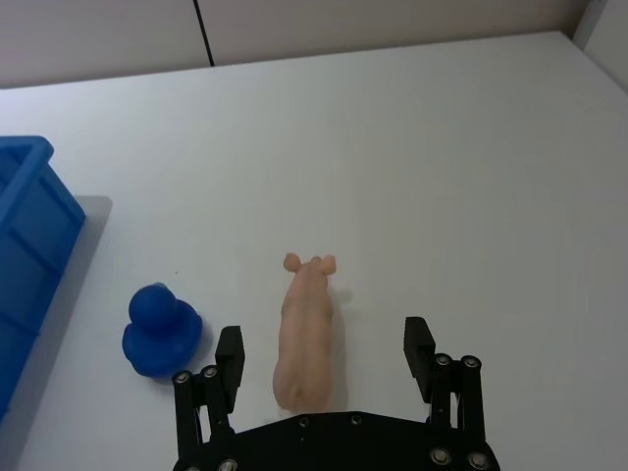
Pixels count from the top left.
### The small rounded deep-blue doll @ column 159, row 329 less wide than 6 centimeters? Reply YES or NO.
YES

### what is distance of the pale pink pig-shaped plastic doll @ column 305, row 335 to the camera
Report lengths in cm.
The depth of the pale pink pig-shaped plastic doll @ column 305, row 335 is 20.7 centimeters.

